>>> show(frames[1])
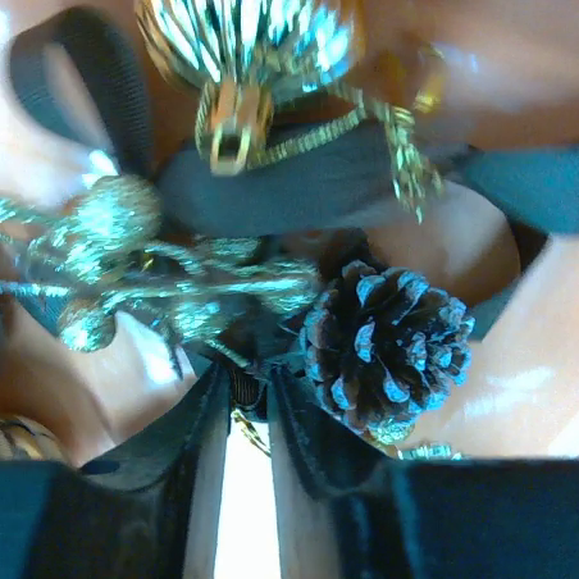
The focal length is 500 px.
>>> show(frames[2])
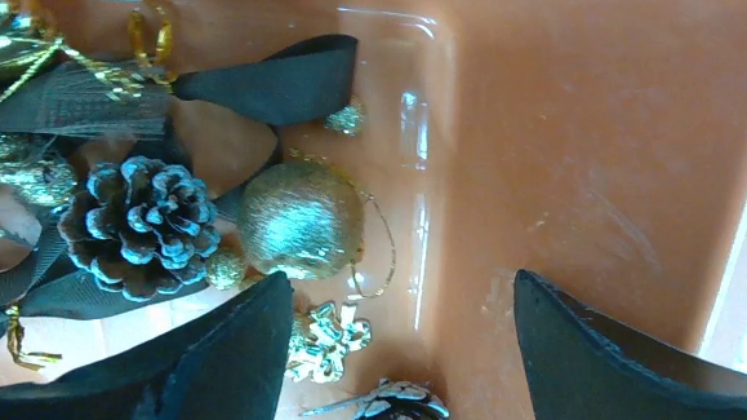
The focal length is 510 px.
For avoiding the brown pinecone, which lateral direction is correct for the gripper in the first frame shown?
left
